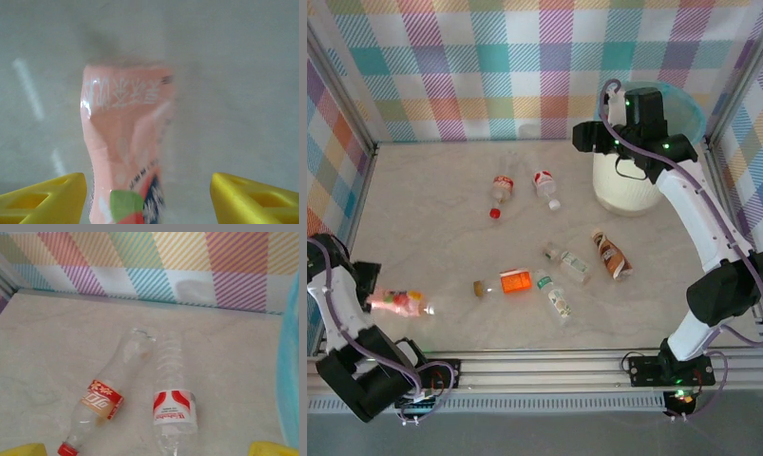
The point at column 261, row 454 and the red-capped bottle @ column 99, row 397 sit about 373 mm from each other.
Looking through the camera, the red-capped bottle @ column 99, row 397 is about 435 mm away.
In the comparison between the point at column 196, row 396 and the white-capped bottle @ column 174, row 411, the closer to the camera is the white-capped bottle @ column 174, row 411.
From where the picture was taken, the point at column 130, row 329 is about 506 mm away.
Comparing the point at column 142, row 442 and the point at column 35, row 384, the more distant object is the point at column 35, row 384.
